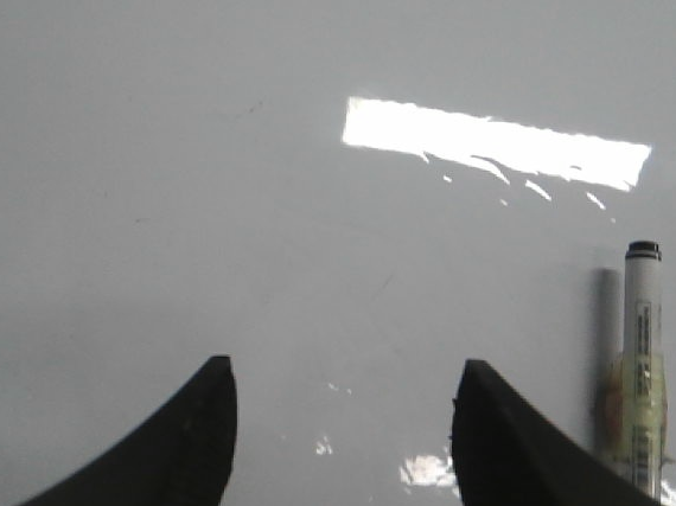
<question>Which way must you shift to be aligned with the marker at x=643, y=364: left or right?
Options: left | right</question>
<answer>right</answer>
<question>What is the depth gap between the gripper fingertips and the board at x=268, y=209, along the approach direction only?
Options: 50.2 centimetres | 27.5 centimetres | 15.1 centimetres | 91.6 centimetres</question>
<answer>15.1 centimetres</answer>
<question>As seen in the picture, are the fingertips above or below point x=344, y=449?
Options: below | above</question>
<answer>above</answer>
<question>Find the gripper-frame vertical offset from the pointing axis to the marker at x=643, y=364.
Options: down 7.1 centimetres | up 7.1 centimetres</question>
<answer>down 7.1 centimetres</answer>
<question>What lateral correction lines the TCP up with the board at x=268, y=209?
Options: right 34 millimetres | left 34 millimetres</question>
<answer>left 34 millimetres</answer>
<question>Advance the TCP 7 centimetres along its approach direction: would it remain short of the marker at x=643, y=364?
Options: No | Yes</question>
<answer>Yes</answer>
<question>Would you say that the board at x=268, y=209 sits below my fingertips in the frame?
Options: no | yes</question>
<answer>no</answer>
